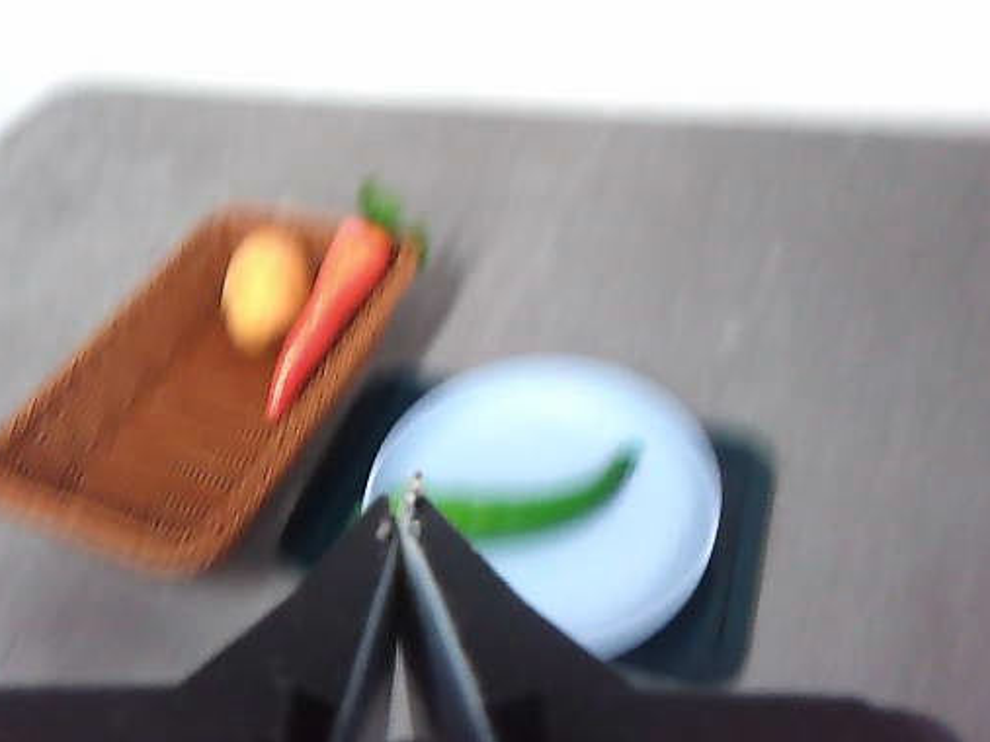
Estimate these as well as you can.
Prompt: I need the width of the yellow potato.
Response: Somewhere near 60 millimeters.

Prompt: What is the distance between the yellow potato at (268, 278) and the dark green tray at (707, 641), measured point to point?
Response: Just about 357 millimeters.

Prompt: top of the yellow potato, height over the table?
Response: Its top is 77 millimeters up.

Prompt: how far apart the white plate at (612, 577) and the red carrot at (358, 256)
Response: 268 millimeters or so.

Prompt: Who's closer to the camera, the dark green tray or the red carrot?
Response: The dark green tray is closest.

